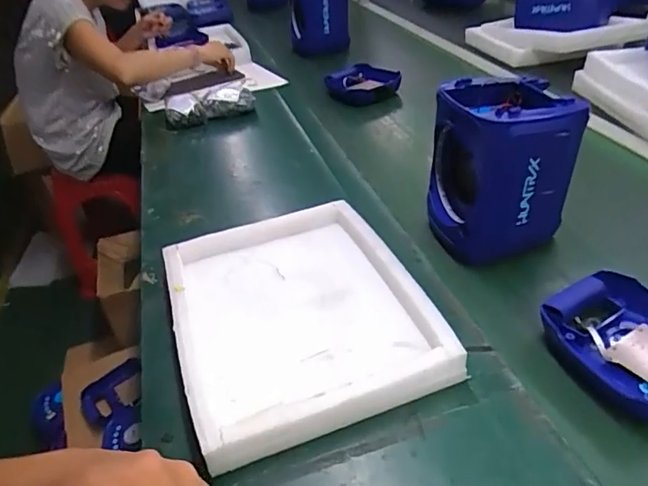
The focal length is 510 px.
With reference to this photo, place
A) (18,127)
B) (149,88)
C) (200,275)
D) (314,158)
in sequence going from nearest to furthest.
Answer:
(200,275)
(314,158)
(149,88)
(18,127)

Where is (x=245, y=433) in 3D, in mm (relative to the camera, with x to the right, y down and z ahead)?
(-74, 180, 480)

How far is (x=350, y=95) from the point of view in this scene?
1.263m

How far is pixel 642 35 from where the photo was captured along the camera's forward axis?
1.389 m

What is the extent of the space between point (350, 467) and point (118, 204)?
1.436 meters

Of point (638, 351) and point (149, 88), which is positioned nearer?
point (638, 351)

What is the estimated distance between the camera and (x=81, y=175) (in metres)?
1.599

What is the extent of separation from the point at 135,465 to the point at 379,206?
25.90 inches

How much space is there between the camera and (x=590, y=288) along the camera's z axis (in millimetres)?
614

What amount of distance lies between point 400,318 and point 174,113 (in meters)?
0.837

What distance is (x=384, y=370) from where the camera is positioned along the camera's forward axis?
53.0cm

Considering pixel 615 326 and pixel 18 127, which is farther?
pixel 18 127

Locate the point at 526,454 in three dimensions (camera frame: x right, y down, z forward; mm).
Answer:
(193, 202, 475)

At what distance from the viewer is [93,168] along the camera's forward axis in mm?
1555

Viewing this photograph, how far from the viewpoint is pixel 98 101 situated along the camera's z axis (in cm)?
159.1

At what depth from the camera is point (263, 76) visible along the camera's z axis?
1481 mm

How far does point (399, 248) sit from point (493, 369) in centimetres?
25.9

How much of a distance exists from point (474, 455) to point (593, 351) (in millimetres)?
197

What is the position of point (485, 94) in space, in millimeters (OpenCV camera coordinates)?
(229, -210, 711)

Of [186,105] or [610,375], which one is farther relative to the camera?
[186,105]

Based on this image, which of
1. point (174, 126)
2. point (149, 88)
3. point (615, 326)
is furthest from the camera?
point (149, 88)

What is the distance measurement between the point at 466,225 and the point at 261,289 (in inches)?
11.77

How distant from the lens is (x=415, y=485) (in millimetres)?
464
